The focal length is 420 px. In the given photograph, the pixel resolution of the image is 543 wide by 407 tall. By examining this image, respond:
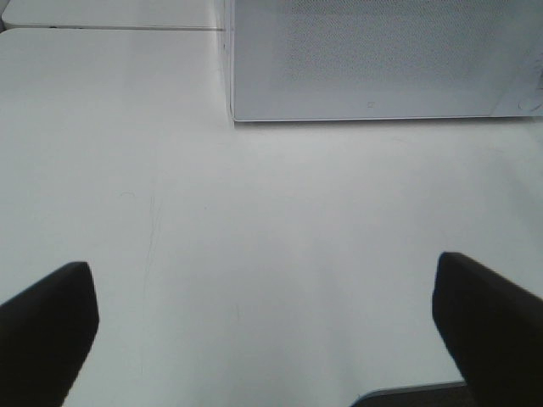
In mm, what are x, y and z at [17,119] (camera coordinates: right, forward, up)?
(-322, 540, 83)

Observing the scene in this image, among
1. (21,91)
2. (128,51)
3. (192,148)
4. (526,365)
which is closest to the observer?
(526,365)

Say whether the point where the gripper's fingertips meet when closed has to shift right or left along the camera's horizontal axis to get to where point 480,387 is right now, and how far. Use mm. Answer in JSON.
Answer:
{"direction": "right", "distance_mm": 51}

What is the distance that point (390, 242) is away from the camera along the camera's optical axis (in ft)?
1.488

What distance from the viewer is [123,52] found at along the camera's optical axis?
65.5 centimetres

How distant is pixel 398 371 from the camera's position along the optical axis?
1.199ft

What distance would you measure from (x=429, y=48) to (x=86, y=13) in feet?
1.860

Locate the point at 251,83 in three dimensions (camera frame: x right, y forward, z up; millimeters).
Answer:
(-22, 494, 120)

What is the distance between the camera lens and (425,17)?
0.462 metres

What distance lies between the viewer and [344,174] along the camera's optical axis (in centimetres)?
51.6

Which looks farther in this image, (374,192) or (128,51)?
(128,51)

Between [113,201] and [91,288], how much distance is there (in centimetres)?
37.1

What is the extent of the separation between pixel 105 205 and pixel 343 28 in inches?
12.74

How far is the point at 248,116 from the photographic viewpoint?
0.534 m

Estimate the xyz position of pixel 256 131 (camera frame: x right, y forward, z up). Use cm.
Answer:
(-1.8, 55.6, 7.1)

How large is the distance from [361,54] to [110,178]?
1.061ft

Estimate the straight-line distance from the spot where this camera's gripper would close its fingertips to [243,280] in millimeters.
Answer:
300

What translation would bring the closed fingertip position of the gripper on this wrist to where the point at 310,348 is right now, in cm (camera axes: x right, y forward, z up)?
(3.6, 25.2, -11.4)

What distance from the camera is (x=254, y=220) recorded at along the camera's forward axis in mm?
461

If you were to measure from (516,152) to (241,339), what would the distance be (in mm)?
438

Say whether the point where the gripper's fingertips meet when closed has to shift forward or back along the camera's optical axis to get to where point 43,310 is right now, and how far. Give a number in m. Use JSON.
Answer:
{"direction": "back", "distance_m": 0.027}

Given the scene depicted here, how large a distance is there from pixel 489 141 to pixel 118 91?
516 millimetres

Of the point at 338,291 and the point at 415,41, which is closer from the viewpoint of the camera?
the point at 338,291

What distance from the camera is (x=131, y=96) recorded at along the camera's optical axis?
1.925 ft

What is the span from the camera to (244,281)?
41.1cm

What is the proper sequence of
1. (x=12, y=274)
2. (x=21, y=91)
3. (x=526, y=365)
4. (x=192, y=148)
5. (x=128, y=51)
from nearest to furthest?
(x=526, y=365), (x=12, y=274), (x=192, y=148), (x=21, y=91), (x=128, y=51)
